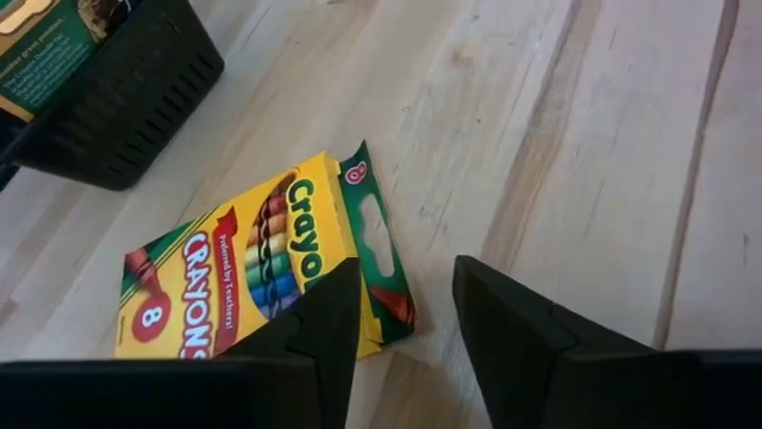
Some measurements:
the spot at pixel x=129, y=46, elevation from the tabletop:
4.5 centimeters
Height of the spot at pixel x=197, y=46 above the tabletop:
2.2 centimeters
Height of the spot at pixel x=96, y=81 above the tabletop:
4.6 centimeters
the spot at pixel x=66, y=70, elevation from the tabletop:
5.6 centimeters
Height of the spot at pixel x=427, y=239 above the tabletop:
0.0 centimeters
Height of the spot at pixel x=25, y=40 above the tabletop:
7.3 centimeters
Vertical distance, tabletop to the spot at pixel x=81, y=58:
5.5 centimeters
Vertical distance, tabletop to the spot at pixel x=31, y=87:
6.2 centimeters
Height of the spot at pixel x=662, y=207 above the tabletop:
0.0 centimeters
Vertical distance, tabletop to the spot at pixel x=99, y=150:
2.6 centimeters
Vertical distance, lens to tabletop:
10.8 centimeters
